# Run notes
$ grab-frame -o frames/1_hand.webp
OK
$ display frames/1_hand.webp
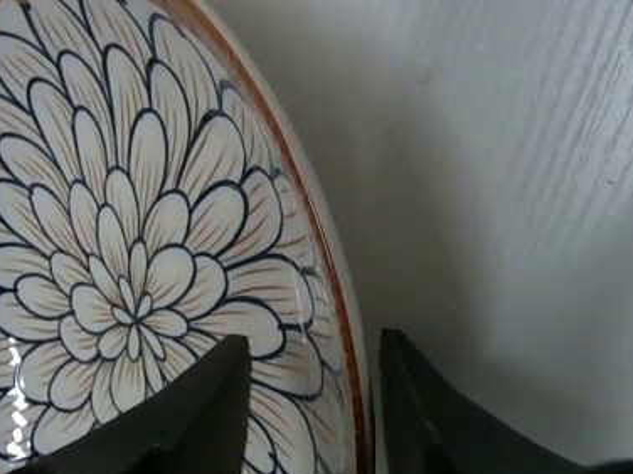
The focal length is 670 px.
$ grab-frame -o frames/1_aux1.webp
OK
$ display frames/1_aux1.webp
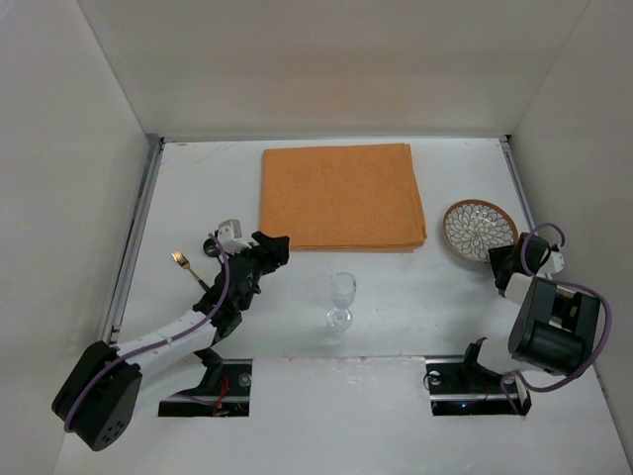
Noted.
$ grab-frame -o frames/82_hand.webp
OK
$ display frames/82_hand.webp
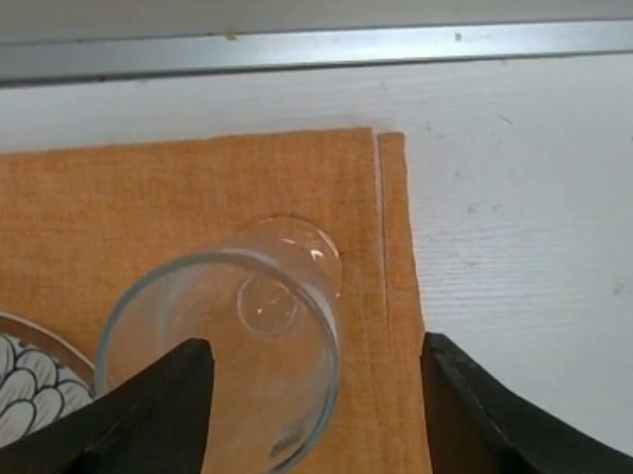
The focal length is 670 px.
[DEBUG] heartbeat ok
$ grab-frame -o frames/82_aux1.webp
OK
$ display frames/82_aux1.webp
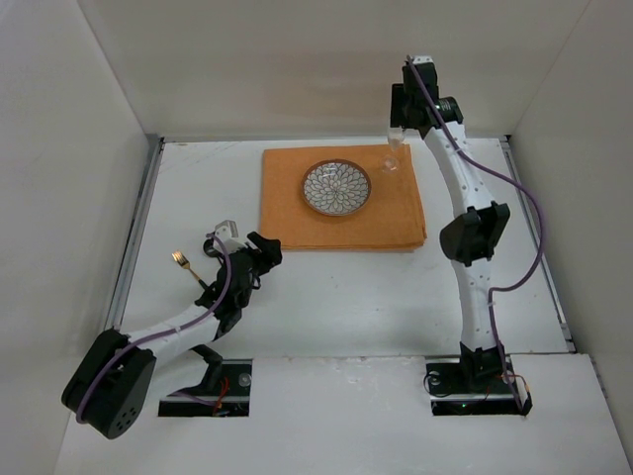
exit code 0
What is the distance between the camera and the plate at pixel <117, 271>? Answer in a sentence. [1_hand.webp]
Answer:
Its depth is about 20.0 cm.
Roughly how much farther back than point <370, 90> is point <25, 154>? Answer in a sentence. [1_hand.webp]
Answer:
It's 6.6 cm deeper.
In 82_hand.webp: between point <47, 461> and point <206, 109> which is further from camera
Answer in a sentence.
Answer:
I think point <206, 109>.
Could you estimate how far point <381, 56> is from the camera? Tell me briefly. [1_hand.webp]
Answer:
14.4 cm from the camera.
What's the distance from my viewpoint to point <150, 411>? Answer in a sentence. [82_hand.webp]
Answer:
The camera is 9.9 cm from point <150, 411>.
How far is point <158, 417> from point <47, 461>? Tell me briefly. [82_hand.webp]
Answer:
~2.6 cm
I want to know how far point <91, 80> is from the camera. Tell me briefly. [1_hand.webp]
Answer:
Roughly 18.4 cm.
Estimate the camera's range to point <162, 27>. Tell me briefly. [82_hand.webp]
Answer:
Approximately 38.5 cm.
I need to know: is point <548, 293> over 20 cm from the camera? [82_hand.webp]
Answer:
yes
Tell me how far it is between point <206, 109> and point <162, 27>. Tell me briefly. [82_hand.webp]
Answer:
Close to 5.6 cm.
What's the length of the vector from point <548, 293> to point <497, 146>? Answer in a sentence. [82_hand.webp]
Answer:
They're about 8.9 cm apart.
